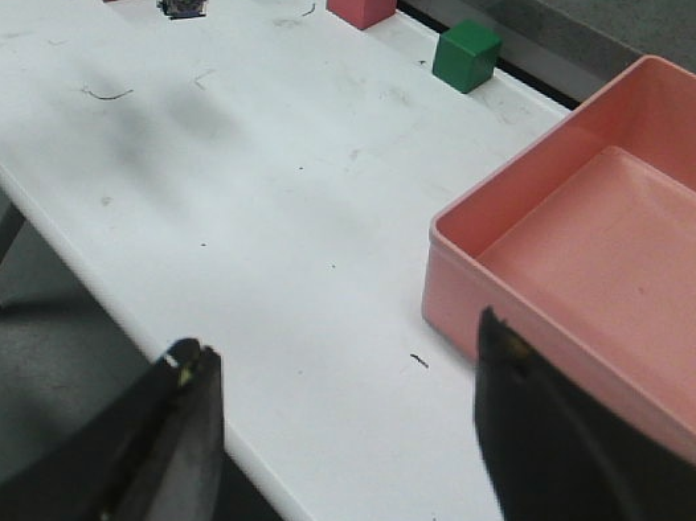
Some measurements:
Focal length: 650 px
Operator: Is the pink bin near [610, 243] nearer to the camera than the green cube near [466, 46], or the other way round?
Robot: pink bin
Operator: Is the green cube near [466, 46]'s width under 90 mm? True or false?
Robot: True
Operator: distance from the pink bin near [610, 243] to the green cube near [466, 46]? In mm, please.
Robot: 240
